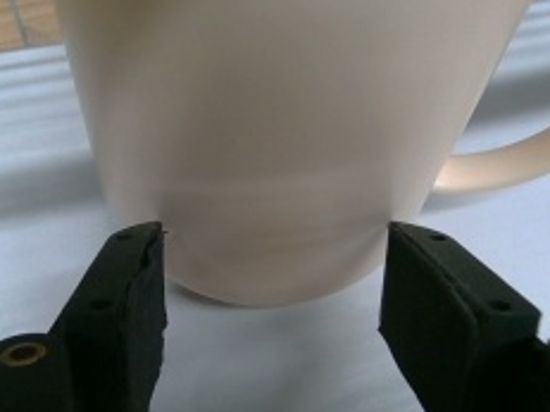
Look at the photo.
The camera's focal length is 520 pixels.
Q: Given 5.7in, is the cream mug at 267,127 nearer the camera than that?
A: yes
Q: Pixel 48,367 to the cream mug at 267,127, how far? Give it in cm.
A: 4.8cm
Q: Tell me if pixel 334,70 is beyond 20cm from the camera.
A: no
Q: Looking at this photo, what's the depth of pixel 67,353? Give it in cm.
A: 6.0cm
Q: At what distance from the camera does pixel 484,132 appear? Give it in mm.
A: 173mm
